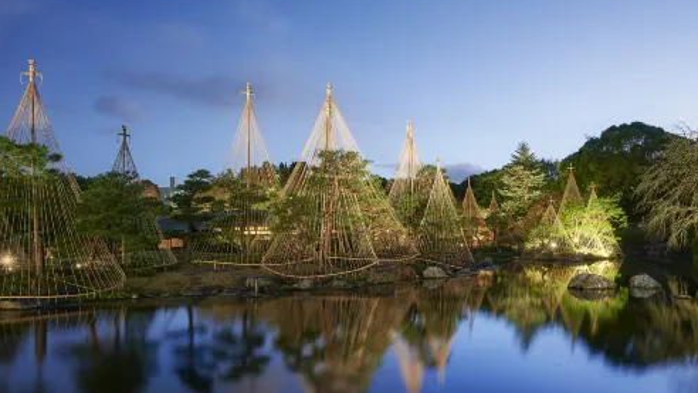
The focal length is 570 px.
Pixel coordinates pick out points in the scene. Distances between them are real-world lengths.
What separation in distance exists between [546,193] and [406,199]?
52.0 feet

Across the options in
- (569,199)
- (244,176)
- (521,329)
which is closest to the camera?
(521,329)

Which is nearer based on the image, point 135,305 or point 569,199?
point 135,305

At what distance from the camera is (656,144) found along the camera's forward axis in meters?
51.1

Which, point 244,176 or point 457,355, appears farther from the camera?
point 244,176

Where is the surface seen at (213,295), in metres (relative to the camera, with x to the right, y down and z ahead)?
(-4.88, 3.62, 20.85)

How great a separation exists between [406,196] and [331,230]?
45.8 feet

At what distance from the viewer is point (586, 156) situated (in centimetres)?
6075

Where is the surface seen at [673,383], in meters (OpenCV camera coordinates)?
(6.18, 3.57, 10.36)

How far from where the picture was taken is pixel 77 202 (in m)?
21.5

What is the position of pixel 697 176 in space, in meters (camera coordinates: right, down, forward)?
(19.63, -1.11, 30.99)

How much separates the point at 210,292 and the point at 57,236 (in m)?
5.39

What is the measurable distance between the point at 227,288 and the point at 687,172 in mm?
26312

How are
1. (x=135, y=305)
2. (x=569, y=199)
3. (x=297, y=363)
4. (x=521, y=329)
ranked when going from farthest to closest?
(x=569, y=199)
(x=135, y=305)
(x=521, y=329)
(x=297, y=363)

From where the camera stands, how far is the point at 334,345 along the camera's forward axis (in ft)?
44.4

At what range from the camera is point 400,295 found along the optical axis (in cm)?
2194

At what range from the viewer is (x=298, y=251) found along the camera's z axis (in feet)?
78.1

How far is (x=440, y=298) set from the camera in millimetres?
21483

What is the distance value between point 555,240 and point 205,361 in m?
33.8

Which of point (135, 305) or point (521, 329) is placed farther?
point (135, 305)

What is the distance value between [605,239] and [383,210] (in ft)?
73.4

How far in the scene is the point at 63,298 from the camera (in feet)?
62.0

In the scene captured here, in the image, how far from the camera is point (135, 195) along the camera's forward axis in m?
24.2
